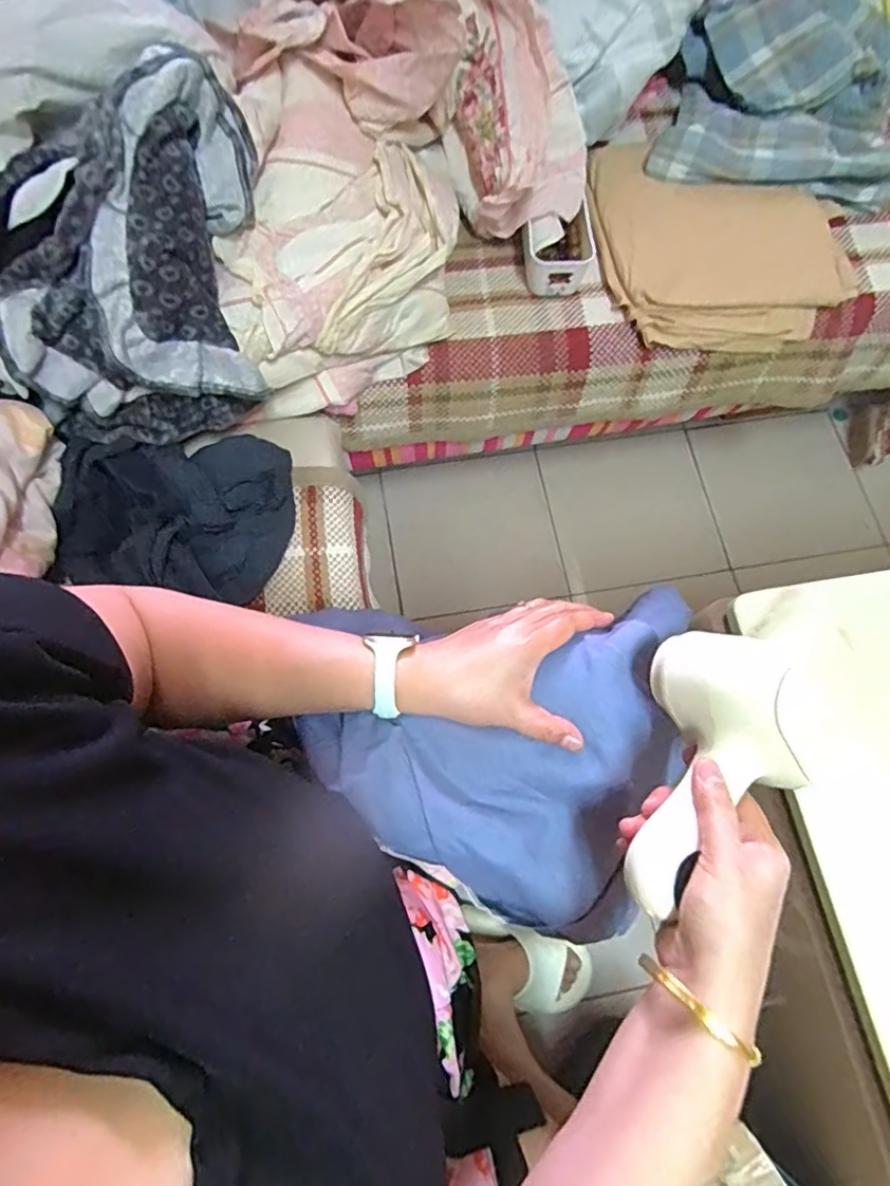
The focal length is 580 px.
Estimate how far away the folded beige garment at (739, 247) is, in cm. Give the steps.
Edges: (597, 250), (845, 252)
Physical size: about 34.4 cm
Apparent size = sqrt((845 - 597)^2 + (252 - 250)^2) = 248 px
Distance = focal length * physical size / apparent size = 580 * 34.4 / 248 = 80.5 cm
